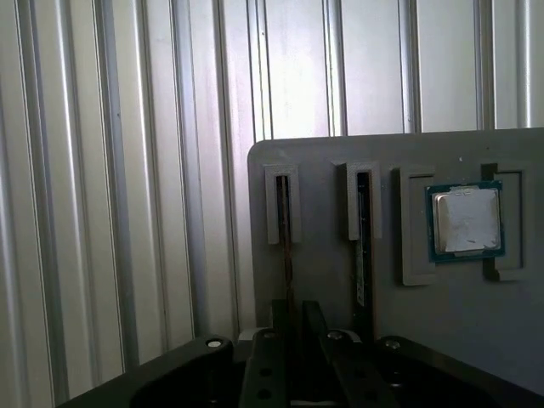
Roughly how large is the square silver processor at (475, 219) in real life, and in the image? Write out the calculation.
Physical size ≈ 3.2 cm
Edges: (434, 221), (499, 218)
Size in pixels = √((499 - 434)² + (221 - 218)²) = 65 px
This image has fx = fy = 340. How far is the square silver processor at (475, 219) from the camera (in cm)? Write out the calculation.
Distance from the camera = focal length · physical size / size in pixels = 340 · 3.2 / 65 = 16.7 cm
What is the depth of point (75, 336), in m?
0.183
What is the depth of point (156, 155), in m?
0.179
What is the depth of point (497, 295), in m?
0.174
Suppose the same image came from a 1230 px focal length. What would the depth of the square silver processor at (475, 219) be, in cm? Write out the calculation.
Distance from the camera = focal length · physical size / size in pixels = 1230 · 3.2 / 65 = 60.6 cm
